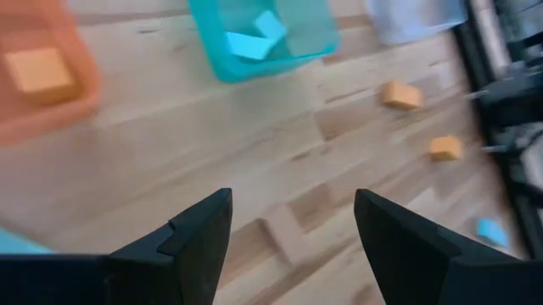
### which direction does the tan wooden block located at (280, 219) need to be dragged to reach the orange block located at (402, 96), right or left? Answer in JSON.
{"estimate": "right"}

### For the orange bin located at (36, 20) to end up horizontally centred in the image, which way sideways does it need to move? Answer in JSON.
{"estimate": "right"}

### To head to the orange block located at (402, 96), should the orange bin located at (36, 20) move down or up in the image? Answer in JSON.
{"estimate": "down"}

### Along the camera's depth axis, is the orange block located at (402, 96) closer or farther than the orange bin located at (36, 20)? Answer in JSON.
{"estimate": "farther"}

